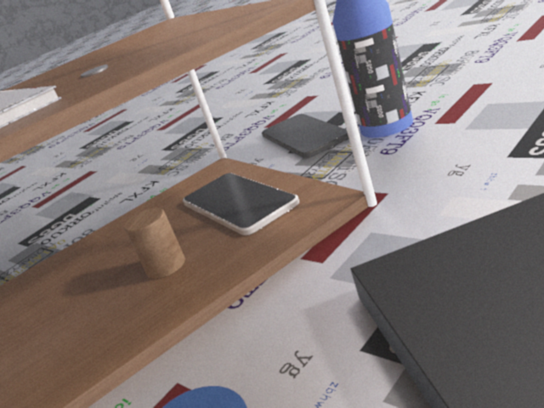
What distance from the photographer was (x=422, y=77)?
835mm

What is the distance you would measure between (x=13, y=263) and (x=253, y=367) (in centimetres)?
44.1

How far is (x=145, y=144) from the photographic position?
0.99m

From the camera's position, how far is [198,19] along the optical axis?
1.854 feet

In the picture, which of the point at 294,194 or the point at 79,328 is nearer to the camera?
the point at 79,328

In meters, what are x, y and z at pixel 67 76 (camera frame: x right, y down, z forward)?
(-0.192, -0.120, 0.511)

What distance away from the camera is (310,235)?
514 millimetres

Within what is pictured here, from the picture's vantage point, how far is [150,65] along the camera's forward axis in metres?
0.41

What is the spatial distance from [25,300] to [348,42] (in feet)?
1.50

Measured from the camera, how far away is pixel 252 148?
799mm

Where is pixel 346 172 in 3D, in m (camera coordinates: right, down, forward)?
(0.084, -0.036, 0.635)

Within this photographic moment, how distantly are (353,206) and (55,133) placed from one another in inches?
11.37

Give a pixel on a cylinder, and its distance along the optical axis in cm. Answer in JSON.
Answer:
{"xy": [155, 243], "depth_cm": 50.8}

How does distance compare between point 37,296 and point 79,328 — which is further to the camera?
point 37,296

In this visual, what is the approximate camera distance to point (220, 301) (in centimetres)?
46.8

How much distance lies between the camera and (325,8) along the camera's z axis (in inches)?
18.38

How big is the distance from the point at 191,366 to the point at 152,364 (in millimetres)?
38

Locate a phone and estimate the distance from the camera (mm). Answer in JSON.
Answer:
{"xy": [240, 203], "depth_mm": 596}
